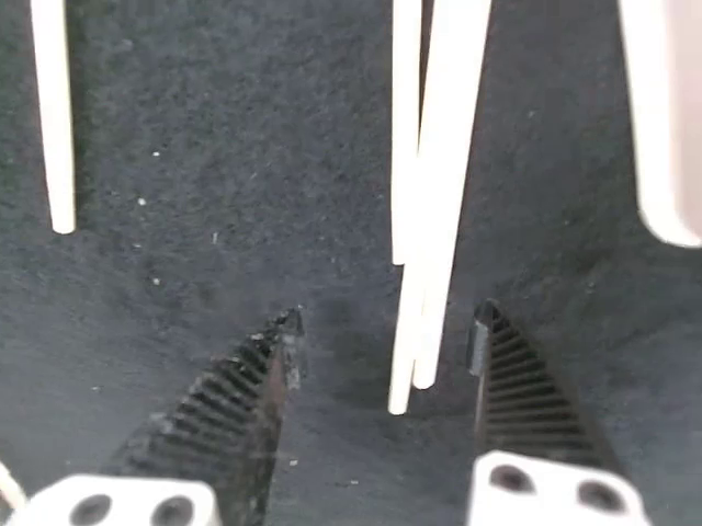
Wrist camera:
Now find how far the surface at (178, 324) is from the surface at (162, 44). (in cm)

roughly 7.7 cm

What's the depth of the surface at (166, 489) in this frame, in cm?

roughly 7.5 cm

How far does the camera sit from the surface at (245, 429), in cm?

roughly 9.1 cm

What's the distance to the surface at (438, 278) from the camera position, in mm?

roughly 141 mm

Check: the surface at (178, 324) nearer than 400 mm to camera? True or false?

true

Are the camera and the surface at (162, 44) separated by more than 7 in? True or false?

false

